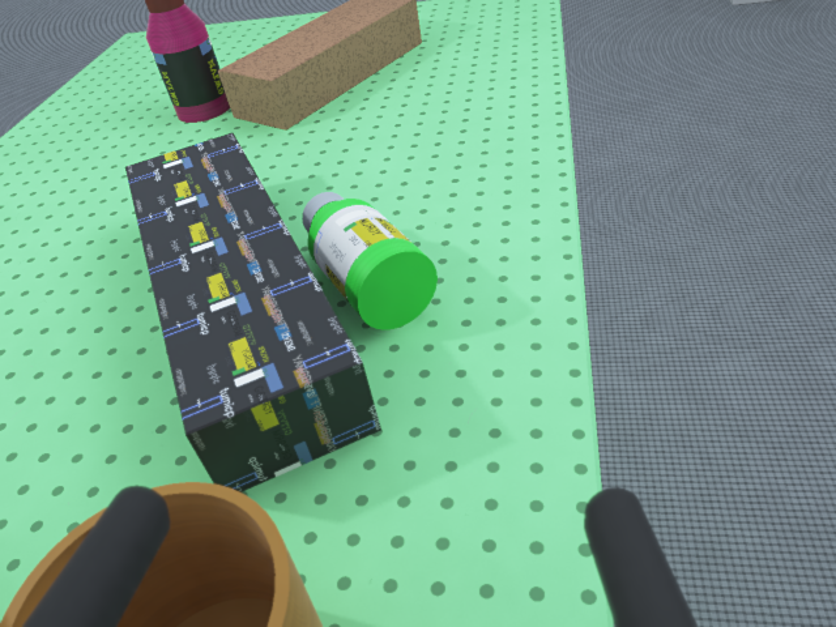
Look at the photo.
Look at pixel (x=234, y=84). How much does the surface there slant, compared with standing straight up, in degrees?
0
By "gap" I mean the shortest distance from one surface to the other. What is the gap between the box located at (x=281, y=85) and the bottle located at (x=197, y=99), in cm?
1.8
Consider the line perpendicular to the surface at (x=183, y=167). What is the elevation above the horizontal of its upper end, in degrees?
90
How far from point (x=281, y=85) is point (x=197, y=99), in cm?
9.4
